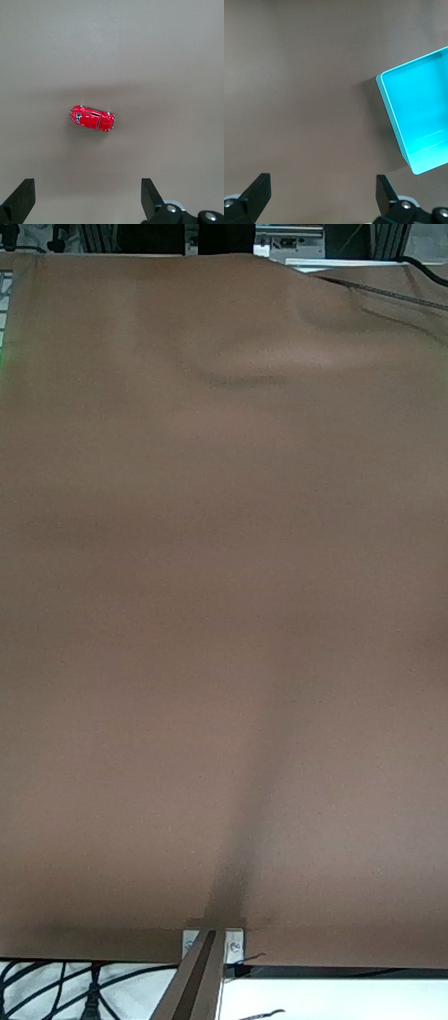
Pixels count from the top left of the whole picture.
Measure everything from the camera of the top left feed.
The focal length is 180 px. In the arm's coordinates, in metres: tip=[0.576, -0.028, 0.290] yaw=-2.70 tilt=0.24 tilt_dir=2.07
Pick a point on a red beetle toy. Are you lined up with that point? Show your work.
Red beetle toy: at (92, 118)
Going straight down, the gripper lands at: (93, 100)
Offset right in the image: about -0.003 m
Offset up in the image: about -0.027 m
Image right, in the arm's axes = (cos(yaw), sin(yaw)) = (cos(-2.70), sin(-2.70)) = (-0.904, -0.427)
Image up, in the arm's axes = (-sin(yaw), cos(yaw)) = (0.427, -0.904)
Move = offset right * image right + offset up * image up = -0.003 * (-0.904, -0.427) + (-0.027) * (0.427, -0.904) = (-0.009, 0.026) m
New position = tip + move = (0.576, -0.028) + (-0.009, 0.026) = (0.567, -0.002) m
Distance to move = sqrt((-0.009)^2 + 0.026^2) = 0.028 m
Lined up (within 0.02 m)? 0.028 >= 0.02, so no
